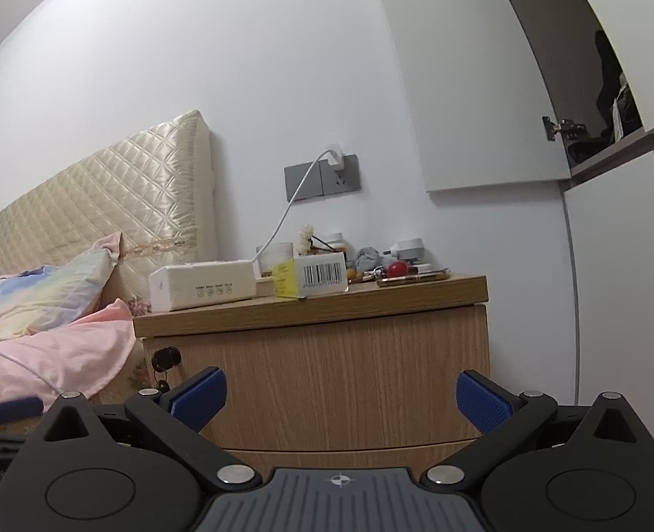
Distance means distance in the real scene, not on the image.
need distance the spot at column 190, row 325 to the spot at column 141, row 110
Answer:
34.3 inches.
I'd like the distance from the camera to the spot at column 572, row 240.
Answer:
25.9 inches.
what is distance of the spot at column 584, row 374 to the camera
Answer:
24.6 inches.
How much more remote from the camera is the spot at column 141, row 110 than the spot at column 319, row 318?
Answer:
22.3 inches.
Does the spot at column 190, row 325 sit beyond the 5.9 inches mark from the camera?
Answer:
Yes.
Estimate the real-world distance between the spot at column 108, row 353 and the spot at column 319, row 318.
Answer:
12.7 inches.
